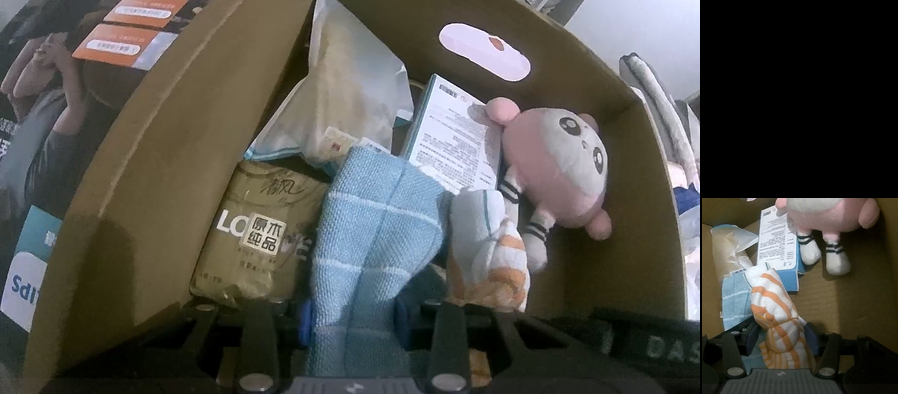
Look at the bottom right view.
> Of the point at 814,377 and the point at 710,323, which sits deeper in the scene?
point at 710,323
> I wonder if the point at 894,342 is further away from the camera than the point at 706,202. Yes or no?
No.
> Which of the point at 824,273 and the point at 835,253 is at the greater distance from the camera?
point at 824,273
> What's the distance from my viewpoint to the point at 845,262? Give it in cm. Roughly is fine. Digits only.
14
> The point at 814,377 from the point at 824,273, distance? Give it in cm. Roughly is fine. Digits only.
13
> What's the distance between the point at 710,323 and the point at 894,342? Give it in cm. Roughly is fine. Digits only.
25
